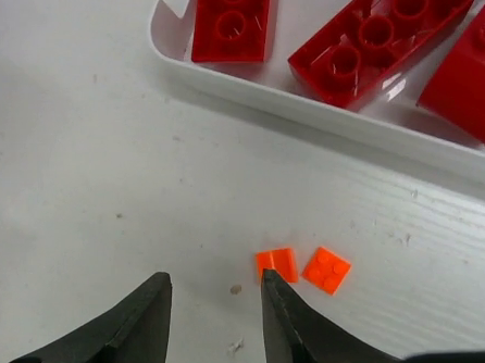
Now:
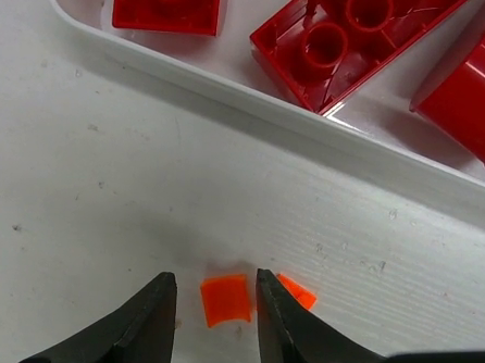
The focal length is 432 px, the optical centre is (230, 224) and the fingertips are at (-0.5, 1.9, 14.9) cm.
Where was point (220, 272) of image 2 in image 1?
[273, 245]
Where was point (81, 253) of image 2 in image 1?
[164, 234]
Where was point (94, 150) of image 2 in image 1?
[176, 155]
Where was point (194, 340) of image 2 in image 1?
[251, 303]
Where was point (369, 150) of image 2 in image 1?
[386, 139]
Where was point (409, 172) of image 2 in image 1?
[424, 158]
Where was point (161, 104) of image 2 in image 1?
[227, 119]
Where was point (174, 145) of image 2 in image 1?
[236, 147]
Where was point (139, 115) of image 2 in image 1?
[211, 127]
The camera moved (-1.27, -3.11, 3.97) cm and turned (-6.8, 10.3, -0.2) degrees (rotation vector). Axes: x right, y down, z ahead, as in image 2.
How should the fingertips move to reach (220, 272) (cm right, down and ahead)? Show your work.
In image 1: (273, 245)
Lens distortion: small
With the camera's turn undone = (273, 245) rotated by (6.8, -10.3, 0.2) degrees = (195, 194)
Disparity in y = 194 - 272 = -78 px
Pixels from centre = 194 - 224 = -30 px
Depth = (focal length * move down - pixels from centre * move ahead) / disparity = (432 * (-3.11) - (-30) * 3.97) / (-78) = (-1343.52 - (-119.1)) / (-78) = -1224.42 / (-78) = 15.7 cm
Right of the camera = (x - centre x) * depth / focal length = (220 - 230) * 15.7 / 432 = -0.4 cm
Down from the camera = (y - centre y) * depth / focal length = (272 - 224) * 15.7 / 432 = 1.7 cm
From the fingertips = (right, down, depth) - fingertips = (-0.4, 1.7, 15.7) - (-0.5, 1.9, 14.9) = (0.1, -0.2, 0.8) cm
Would the fingertips close on that exact spot? maybe
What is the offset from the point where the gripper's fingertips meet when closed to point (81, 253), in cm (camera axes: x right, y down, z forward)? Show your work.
In image 1: (164, 234)
Lens distortion: small
With the camera's turn undone = (164, 234) rotated by (6.8, -10.3, 0.2) degrees = (81, 181)
Disparity in y = 181 - 253 = -72 px
Pixels from centre = 181 - 224 = -43 px
Depth = (focal length * move down - pixels from centre * move ahead) / disparity = (432 * (-3.11) - (-43) * 3.97) / (-72) = (-1343.52 - (-170.71)) / (-72) = -1172.81 / (-72) = 16.3 cm
Right of the camera = (x - centre x) * depth / focal length = (81 - 230) * 16.3 / 432 = -5.6 cm
Down from the camera = (y - centre y) * depth / focal length = (253 - 224) * 16.3 / 432 = 1.1 cm
From the fingertips = (right, down, depth) - fingertips = (-5.6, 1.1, 16.3) - (-0.5, 1.9, 14.9) = (-5.1, -0.8, 1.4) cm
Would the fingertips close on that exact spot? no
